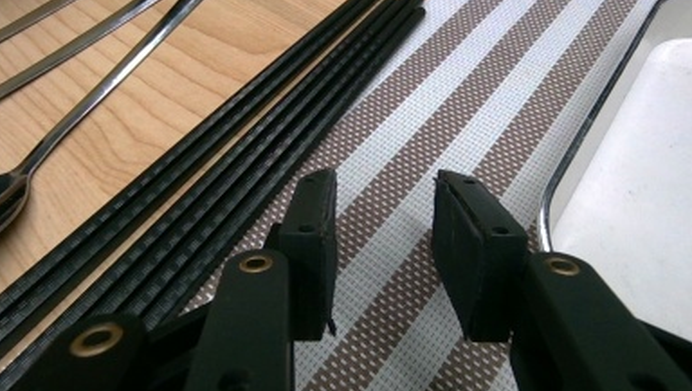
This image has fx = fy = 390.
farther from camera (the point at (581, 47) vs the point at (159, 289)) = point at (581, 47)
camera depth of the point at (375, 36) (centimeters) = 15.3
depth of the point at (38, 45) (centimeters) = 15.7
dist the point at (38, 45) to the point at (375, 36) (centimeters) = 13.5
lens-to-point at (465, 276) distance (centimeters) = 7.4
further back: the point at (294, 15) or the point at (480, 123) = point at (294, 15)
